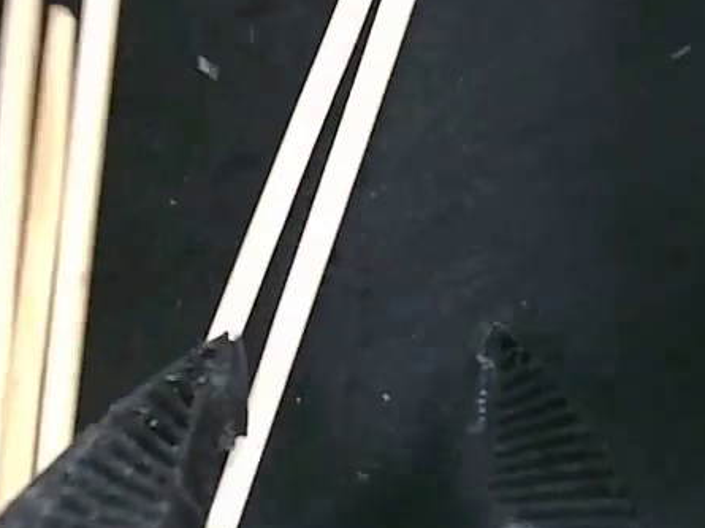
Prompt: From this vantage point, how far off is pixel (236, 508)? Answer in cm. Leave out the unit.
Response: 13.9

Prompt: Tell me if pixel (354, 428) is beyond 10cm from the camera. Reply YES or NO.
Response: YES

Prompt: At what distance from the camera does pixel (259, 319) appear? Answer in cm. Leave out the unit.
Response: 13.8

Prompt: Can you tell if pixel (636, 254) is more than 20cm away from the camera? Reply YES or NO.
Response: NO

